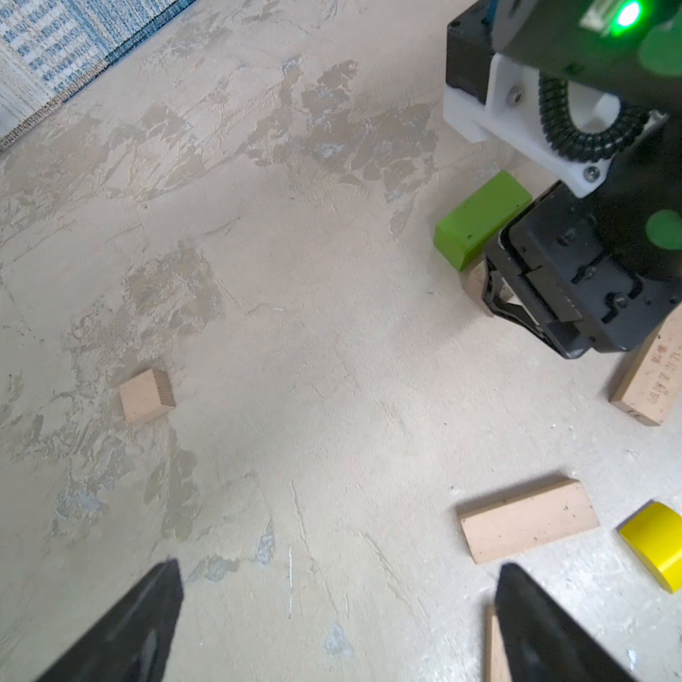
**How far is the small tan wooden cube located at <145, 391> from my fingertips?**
It's 23.8 centimeters.

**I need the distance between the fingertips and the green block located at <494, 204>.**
Distance is 23.9 centimeters.

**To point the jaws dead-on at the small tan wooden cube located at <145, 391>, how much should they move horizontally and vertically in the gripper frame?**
Shift 14.0 centimeters to the left and 7.9 centimeters down.

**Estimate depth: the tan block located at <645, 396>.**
It's roughly 23.2 centimeters from the lens.

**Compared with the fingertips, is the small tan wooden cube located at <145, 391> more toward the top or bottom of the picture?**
The small tan wooden cube located at <145, 391> is nearer the top of the picture than the fingertips.

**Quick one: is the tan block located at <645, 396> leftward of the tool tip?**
no

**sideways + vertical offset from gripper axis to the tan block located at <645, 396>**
The sideways and vertical offset from the gripper's axis to the tan block located at <645, 396> is 19.0 centimeters to the right and 5.1 centimeters down.

